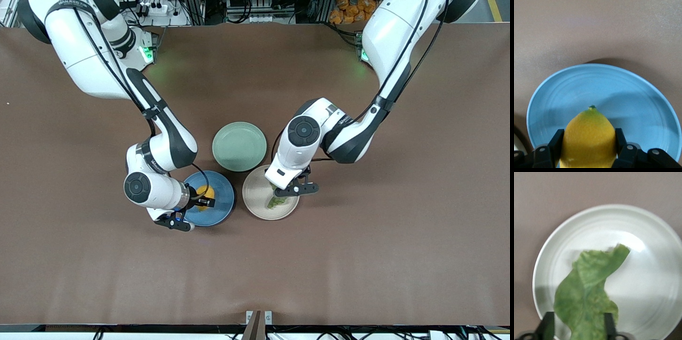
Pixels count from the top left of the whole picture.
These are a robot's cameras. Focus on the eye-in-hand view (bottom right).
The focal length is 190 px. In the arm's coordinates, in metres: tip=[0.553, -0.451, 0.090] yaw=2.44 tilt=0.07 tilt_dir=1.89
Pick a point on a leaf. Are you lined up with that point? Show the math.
Leaf: at (586, 301)
Where the gripper would land: (578, 316)
Gap right in the picture ≈ 0.008 m
Gap up in the picture ≈ 0.012 m
Picture right, in the arm's axes = (cos(yaw), sin(yaw)) = (cos(2.44), sin(2.44)) = (-0.764, 0.645)
Picture up, in the arm's axes = (-sin(yaw), cos(yaw)) = (-0.645, -0.764)
Move = gap right * picture right + gap up * picture up = 0.008 * (-0.764, 0.645) + 0.012 * (-0.645, -0.764) = (-0.014, -0.004) m
New position = tip + move = (0.553, -0.451) + (-0.014, -0.004) = (0.539, -0.455) m
Distance to move = sqrt((-0.014)^2 + (-0.004)^2) = 0.015 m
Lined up (within 0.02 m)? 0.015 < 0.02, so yes
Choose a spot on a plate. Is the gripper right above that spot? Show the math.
Plate: at (651, 284)
Where the gripper would land: (578, 316)
Gap right in the picture ≈ 0.097 m
Gap up in the picture ≈ 0.012 m
Picture right, in the arm's axes = (cos(yaw), sin(yaw)) = (cos(2.44), sin(2.44)) = (-0.764, 0.645)
Picture up, in the arm's axes = (-sin(yaw), cos(yaw)) = (-0.645, -0.764)
Move = gap right * picture right + gap up * picture up = 0.097 * (-0.764, 0.645) + 0.012 * (-0.645, -0.764) = (-0.082, 0.053) m
New position = tip + move = (0.553, -0.451) + (-0.082, 0.053) = (0.471, -0.398) m
Distance to move = sqrt((-0.082)^2 + 0.053^2) = 0.098 m
Lined up (within 0.02 m)? 0.098 >= 0.02, so no
